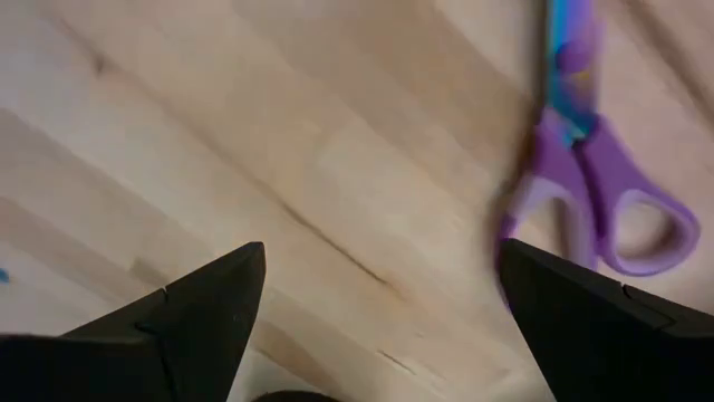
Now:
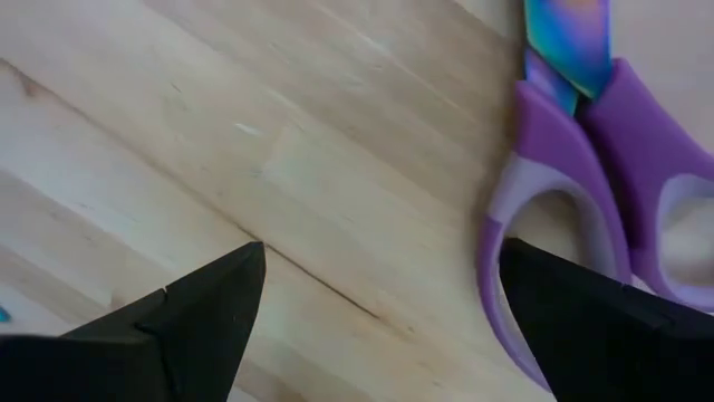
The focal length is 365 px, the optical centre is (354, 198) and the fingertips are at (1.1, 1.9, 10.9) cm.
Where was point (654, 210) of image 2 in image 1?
[613, 211]
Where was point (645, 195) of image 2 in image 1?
[609, 201]
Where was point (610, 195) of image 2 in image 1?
[589, 201]
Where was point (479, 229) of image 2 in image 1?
[494, 224]
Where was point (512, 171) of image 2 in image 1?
[527, 184]
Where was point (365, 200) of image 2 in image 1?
[395, 191]
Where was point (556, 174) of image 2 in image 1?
[558, 188]
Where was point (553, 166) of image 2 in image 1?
[557, 183]
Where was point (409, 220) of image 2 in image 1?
[429, 210]
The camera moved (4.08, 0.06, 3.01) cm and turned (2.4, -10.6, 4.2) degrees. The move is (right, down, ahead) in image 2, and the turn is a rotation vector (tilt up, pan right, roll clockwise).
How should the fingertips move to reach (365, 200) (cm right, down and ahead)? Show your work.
In image 1: (395, 191)
Lens distortion: small
Without the rotation = (395, 191) rotated by (-2.4, 10.6, -4.2) degrees = (466, 201)
Disparity in x = 466 - 365 = 101 px
Pixels from centre = 466 - 354 = 112 px
Depth = (focal length · move right - pixels from centre · move ahead) / disparity = (365 · 4.08 - 112 · 3.01) / 101 = (1489.2 - 337.12) / 101 = 1152.08 / 101 = 11.4 cm
Right of the camera = (x - centre x) · depth / focal length = (365 - 354) · 11.4 / 365 = 0.3 cm
Down from the camera = (y - centre y) · depth / focal length = (200 - 198) · 11.4 / 365 = 0.1 cm
Offset = (right, down, depth) - fingertips = (0.3, 0.1, 11.4) - (1.1, 1.9, 10.9) = (-0.8, -1.8, 0.5) cm
Between the fingers? maybe
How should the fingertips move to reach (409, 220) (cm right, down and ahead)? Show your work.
In image 1: (429, 210)
Lens distortion: small
Without the rotation = (429, 210) rotated by (-2.4, 10.6, -4.2) degrees = (505, 218)
Disparity in x = 505 - 409 = 96 px
Pixels from centre = 505 - 354 = 151 px
Depth = (focal length · move right - pixels from centre · move ahead) / disparity = (365 · 4.08 - 151 · 3.01) / 96 = (1489.2 - 454.51) / 96 = 1034.69 / 96 = 10.8 cm
Right of the camera = (x - centre x) · depth / focal length = (409 - 354) · 10.8 / 365 = 1.6 cm
Down from the camera = (y - centre y) · depth / focal length = (220 - 198) · 10.8 / 365 = 0.7 cm
Offset = (right, down, depth) - fingertips = (1.6, 0.7, 10.8) - (1.1, 1.9, 10.9) = (0.5, -1.2, -0.1) cm
Between the fingers? maybe
